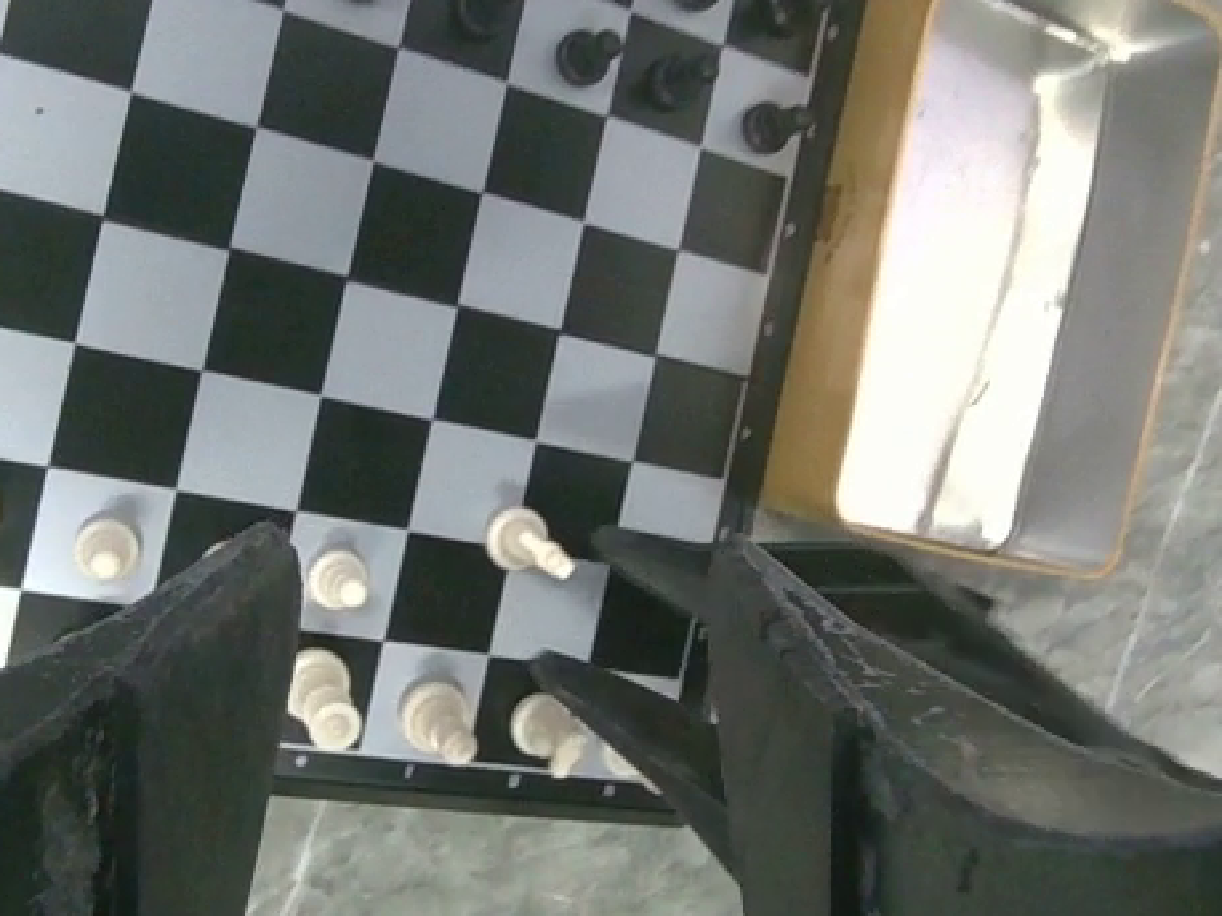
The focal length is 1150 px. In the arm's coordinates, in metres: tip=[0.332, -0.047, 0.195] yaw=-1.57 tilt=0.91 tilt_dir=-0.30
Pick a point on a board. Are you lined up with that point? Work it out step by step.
Board: at (208, 251)
Spot straight below the gripper: (299, 455)
Gap right in the picture ≈ -0.024 m
Gap up in the picture ≈ 0.053 m
Picture right, in the arm's axes = (cos(yaw), sin(yaw)) = (cos(-1.57), sin(-1.57)) = (0.001, -1.000)
Picture up, in the arm's axes = (-sin(yaw), cos(yaw)) = (1.000, 0.001)
Move = gap right × picture right + gap up × picture up = -0.024 × (0.001, -1.000) + 0.053 × (1.000, 0.001) = (0.053, 0.024) m
Goal = tip + move = (0.332, -0.047) + (0.053, 0.024) = (0.385, -0.023) m
Length of the move = √(0.053² + 0.024²) = 0.058 m
Lined up (within 0.02 m)? 0.058 ≥ 0.02, so no
